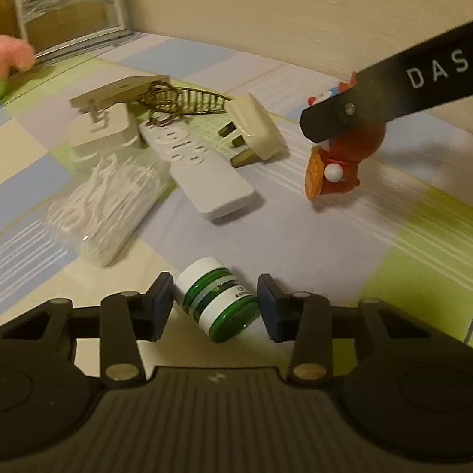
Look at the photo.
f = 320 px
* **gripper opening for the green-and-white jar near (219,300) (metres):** 0.027
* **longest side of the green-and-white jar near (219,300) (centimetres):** 3.9
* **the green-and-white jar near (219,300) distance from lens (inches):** 5.2
